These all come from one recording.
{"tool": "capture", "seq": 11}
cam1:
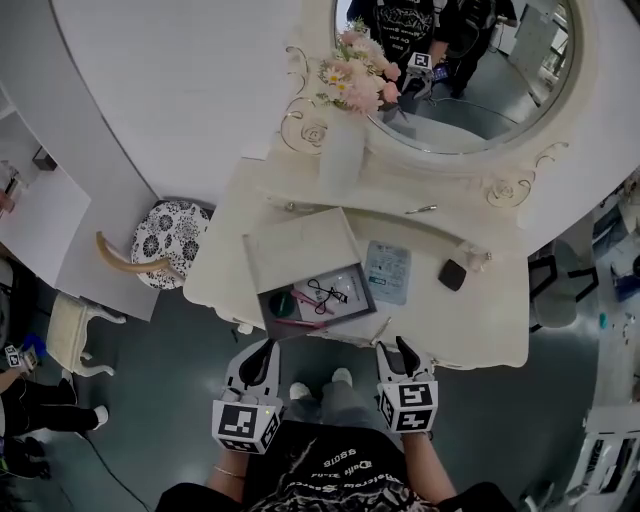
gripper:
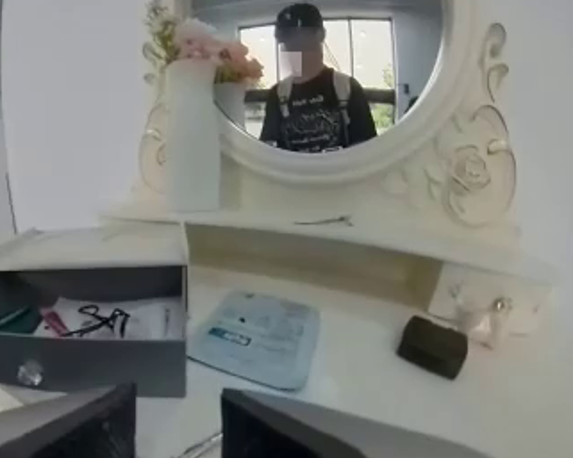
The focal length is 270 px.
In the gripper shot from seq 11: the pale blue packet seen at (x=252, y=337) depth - 25.7 centimetres
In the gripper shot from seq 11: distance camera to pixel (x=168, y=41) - 34.4 centimetres
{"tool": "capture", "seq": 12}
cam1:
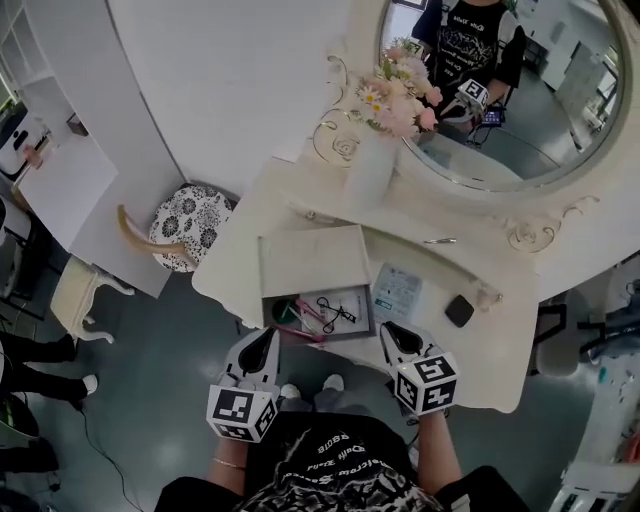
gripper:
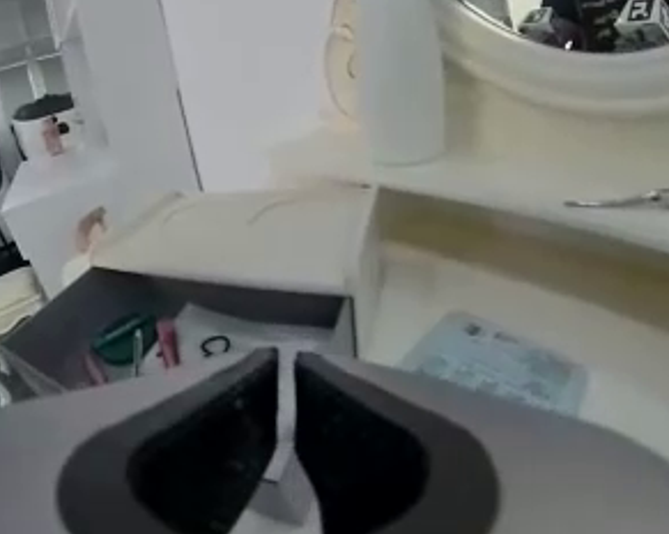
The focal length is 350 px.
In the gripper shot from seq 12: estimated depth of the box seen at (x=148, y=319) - 28.3 centimetres
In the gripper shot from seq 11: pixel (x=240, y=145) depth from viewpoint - 45.4 centimetres
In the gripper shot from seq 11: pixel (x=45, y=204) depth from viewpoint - 62.1 centimetres
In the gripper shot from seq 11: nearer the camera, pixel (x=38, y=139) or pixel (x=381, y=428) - pixel (x=381, y=428)
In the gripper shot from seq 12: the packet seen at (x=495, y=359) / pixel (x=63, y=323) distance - 33.4 centimetres
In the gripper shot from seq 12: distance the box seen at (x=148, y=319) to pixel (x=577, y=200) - 35.4 centimetres
